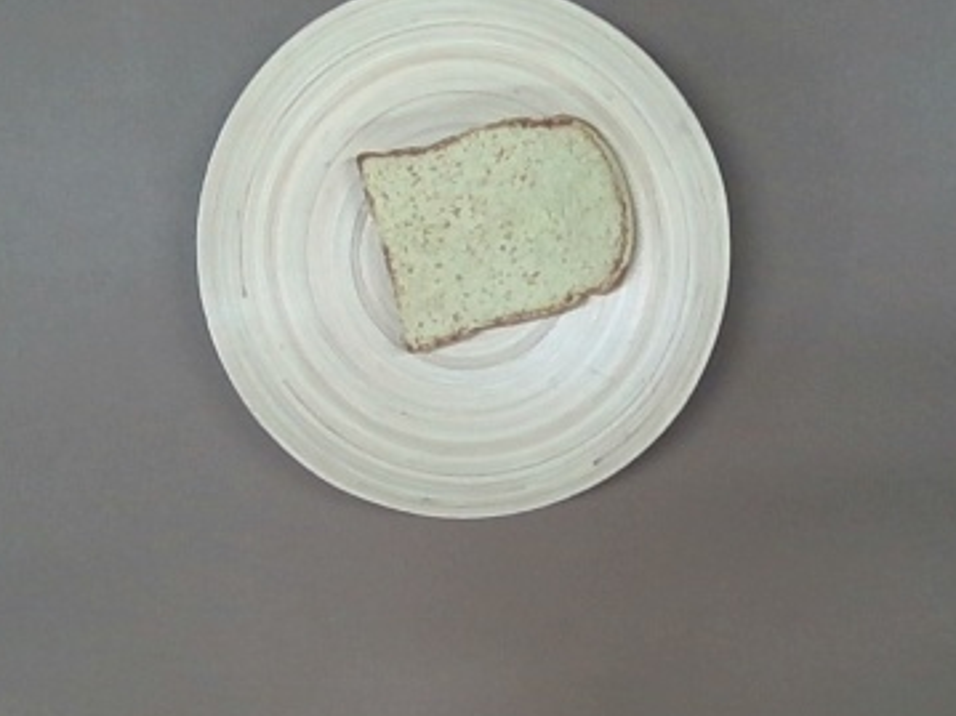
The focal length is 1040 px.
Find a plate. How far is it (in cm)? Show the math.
Pixel: (512, 419)
Opposite edges: (198, 248), (728, 248)
Span in pixels = 728 - 198 = 530 px
Physical span ≈ 29.9 cm
Depth = focal length × physical span / span in pixels = 1040 × 29.9 / 530 = 58.7 cm
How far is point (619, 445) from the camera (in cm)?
59.3
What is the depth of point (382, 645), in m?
0.667
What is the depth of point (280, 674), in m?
0.673
